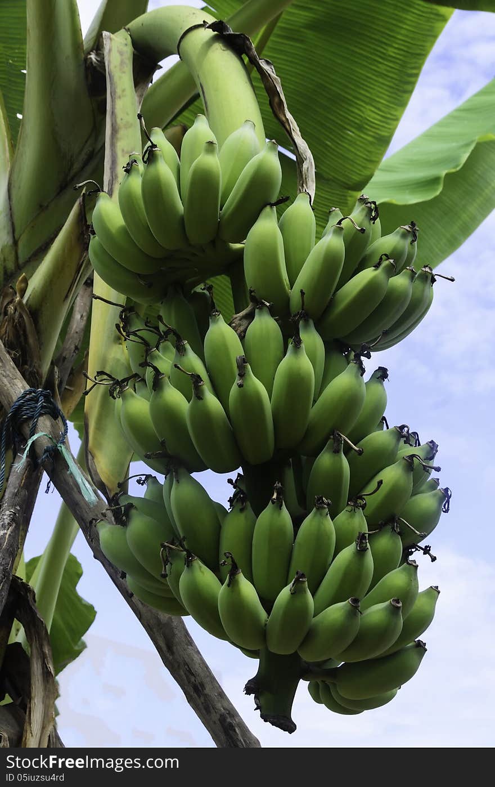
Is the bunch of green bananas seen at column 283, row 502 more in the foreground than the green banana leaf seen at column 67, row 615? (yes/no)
Yes
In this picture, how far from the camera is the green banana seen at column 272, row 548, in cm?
~118.8 cm
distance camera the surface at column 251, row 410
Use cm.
~121.1 cm
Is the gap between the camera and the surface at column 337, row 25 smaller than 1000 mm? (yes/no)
No
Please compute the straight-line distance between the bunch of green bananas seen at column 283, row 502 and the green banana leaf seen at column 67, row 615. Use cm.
~134.8 cm
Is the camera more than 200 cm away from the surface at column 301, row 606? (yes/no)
No
